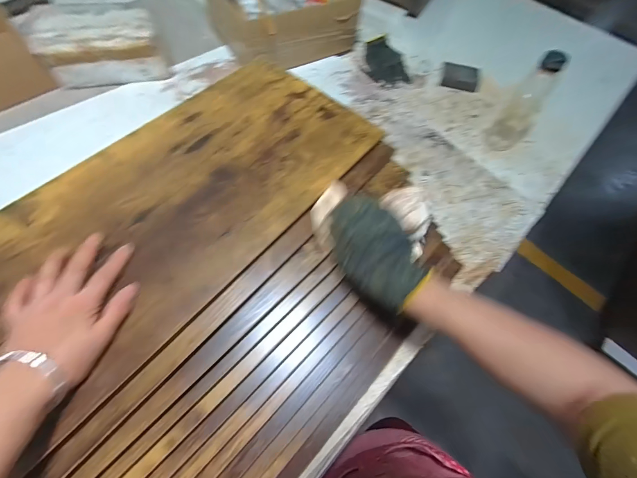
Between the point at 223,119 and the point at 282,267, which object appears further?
the point at 223,119

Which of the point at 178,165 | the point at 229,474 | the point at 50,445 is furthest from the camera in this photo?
the point at 178,165

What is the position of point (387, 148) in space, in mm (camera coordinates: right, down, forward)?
(109, -143, 452)

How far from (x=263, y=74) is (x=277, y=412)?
1.698 feet

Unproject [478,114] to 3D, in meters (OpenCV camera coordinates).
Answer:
(0.397, -0.309, 0.709)

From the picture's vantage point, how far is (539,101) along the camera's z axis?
579mm

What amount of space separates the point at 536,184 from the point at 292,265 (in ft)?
1.937

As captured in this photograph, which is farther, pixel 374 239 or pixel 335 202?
pixel 335 202

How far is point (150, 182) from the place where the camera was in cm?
37.6

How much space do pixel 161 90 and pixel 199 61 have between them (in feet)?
0.397

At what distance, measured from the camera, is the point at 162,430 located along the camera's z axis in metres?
0.294

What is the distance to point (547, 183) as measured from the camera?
24.01 inches

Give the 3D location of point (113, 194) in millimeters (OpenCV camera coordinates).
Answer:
(-259, -56, 362)

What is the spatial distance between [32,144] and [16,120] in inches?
3.68

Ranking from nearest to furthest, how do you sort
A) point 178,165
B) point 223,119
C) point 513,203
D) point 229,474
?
point 229,474
point 178,165
point 223,119
point 513,203

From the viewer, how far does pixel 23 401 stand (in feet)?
0.746

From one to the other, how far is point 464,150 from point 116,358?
0.723 m

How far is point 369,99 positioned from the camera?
70.9 centimetres

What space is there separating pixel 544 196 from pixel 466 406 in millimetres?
966

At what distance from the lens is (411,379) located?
1305 mm

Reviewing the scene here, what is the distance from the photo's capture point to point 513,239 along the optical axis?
0.565m

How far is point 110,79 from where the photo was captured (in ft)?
2.043
